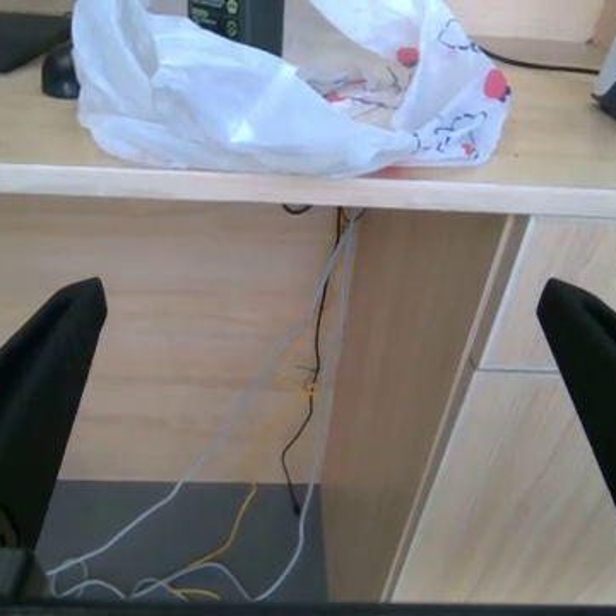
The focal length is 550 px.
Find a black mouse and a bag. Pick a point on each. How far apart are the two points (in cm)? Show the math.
Black mouse: pixel (59, 69), depth ≈ 42.5 cm
Bag: pixel (201, 103), depth ≈ 23.8 cm
Difference across the image ≈ 17.1 cm
Depth difference = 42.5 − 23.8 = 18.7 cm
Distance = √(difference across the image² + depth difference²) = √(17.1² + 18.7²) = 25.3 cm
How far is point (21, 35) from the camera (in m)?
0.535
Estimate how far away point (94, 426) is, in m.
1.129
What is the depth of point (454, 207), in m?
0.340
